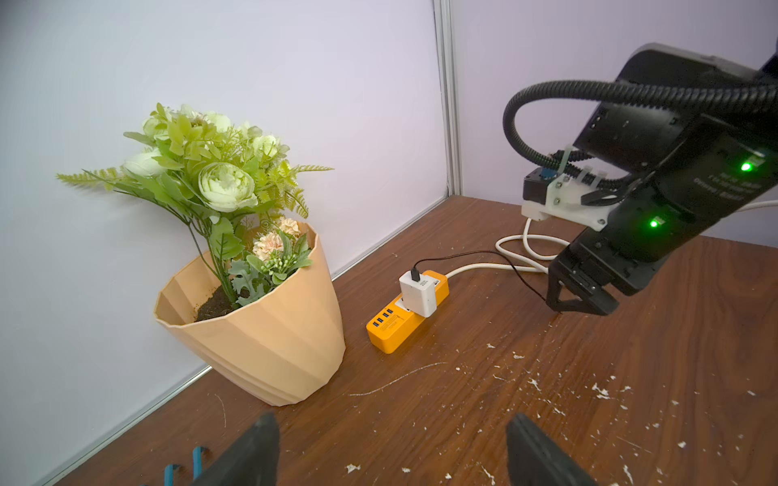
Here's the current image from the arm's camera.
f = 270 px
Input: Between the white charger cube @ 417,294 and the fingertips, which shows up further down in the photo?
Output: The fingertips are further down in the photo.
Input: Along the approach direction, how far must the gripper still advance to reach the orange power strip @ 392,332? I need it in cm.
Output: Approximately 25.1 cm.
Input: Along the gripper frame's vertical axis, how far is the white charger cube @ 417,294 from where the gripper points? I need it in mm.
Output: Move the gripper 127 mm down.
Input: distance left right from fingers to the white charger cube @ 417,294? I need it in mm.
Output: Approximately 41 mm to the right.
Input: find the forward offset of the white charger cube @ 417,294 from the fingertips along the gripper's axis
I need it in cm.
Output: I'd say 27.0 cm.
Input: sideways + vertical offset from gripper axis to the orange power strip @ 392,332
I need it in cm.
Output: It's 0.4 cm to the right and 17.6 cm down in the gripper's frame.
